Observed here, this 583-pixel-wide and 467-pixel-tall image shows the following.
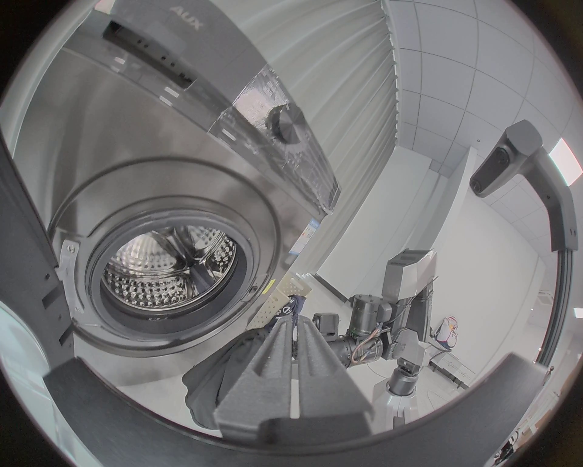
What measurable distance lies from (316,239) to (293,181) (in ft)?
5.406

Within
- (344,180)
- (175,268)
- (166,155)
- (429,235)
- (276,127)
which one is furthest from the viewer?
(429,235)

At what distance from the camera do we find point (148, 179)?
0.130 metres

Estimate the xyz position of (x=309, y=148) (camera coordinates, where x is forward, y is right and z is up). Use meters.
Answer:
(0.262, 0.034, 0.151)

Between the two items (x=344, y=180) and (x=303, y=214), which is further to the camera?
(x=344, y=180)

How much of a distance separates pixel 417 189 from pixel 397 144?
0.937 metres

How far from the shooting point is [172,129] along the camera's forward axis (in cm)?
11.6

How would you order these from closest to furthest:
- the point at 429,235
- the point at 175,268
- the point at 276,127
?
the point at 276,127 < the point at 175,268 < the point at 429,235

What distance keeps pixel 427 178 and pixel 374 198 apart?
101.3 centimetres

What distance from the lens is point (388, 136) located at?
1.853 m

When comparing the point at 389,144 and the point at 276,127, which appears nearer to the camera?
the point at 276,127

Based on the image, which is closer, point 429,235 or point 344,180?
point 344,180

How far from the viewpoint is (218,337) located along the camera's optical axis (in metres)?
0.403

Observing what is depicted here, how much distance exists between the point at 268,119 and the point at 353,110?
1351 mm

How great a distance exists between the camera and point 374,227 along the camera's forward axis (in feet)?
7.573

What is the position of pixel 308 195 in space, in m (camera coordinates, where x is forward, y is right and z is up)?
(0.330, 0.039, 0.081)

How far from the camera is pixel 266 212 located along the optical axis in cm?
28.5

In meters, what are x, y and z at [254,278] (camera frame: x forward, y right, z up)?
(0.385, -0.092, -0.115)

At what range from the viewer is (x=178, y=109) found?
0.108 meters

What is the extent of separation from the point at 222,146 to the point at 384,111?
2186 millimetres

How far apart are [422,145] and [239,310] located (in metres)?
3.196

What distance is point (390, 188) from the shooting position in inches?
89.39

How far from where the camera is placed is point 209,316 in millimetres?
347
